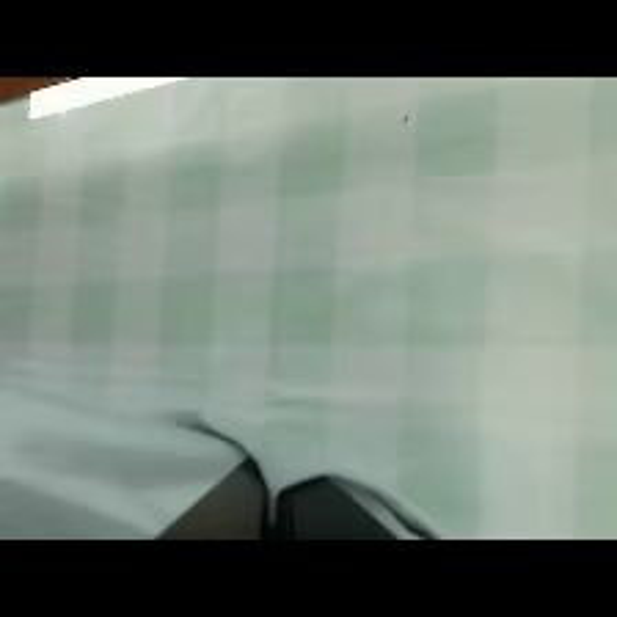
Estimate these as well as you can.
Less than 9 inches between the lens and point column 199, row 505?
yes
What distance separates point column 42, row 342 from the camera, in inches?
18.3 inches, roughly.
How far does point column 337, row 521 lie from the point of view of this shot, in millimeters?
Its depth is about 139 millimeters.
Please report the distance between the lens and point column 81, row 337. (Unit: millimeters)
That's 445 millimeters.
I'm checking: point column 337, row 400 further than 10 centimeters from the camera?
yes
